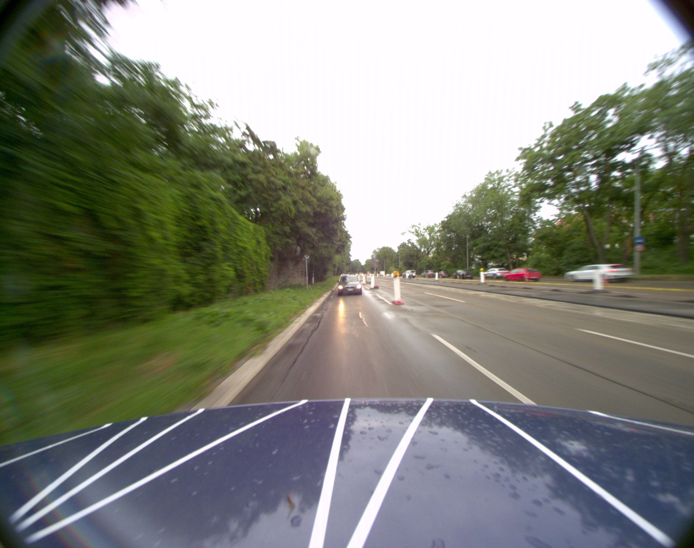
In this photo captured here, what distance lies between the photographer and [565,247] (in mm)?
28543

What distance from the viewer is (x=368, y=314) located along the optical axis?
31.6 ft

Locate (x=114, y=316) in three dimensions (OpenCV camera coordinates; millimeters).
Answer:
(-5270, 893, 5496)

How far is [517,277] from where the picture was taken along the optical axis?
25895mm

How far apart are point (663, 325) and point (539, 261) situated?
31.0m

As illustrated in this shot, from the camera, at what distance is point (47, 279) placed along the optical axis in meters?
4.46

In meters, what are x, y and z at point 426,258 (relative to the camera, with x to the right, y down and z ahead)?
(22.73, -5.36, 70.78)

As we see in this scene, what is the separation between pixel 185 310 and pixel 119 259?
3.76m

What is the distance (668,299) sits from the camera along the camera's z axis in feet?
33.4

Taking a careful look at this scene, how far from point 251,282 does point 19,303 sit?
313 inches

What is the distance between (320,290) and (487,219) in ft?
134

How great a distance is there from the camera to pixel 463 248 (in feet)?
169

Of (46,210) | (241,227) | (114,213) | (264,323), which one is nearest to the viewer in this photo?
(46,210)

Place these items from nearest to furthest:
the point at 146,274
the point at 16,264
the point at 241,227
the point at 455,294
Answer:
the point at 16,264 < the point at 146,274 < the point at 241,227 < the point at 455,294

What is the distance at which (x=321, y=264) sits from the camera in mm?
25312

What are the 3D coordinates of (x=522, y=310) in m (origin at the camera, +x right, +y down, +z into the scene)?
(6.49, 1.26, 9.08)

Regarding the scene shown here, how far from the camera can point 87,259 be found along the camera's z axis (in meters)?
4.92

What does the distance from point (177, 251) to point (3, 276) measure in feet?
16.5

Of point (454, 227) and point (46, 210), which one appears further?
point (454, 227)

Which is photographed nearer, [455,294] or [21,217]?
[21,217]

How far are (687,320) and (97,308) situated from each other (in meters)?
14.9

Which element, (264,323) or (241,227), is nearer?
(264,323)

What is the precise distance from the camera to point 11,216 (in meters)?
4.08
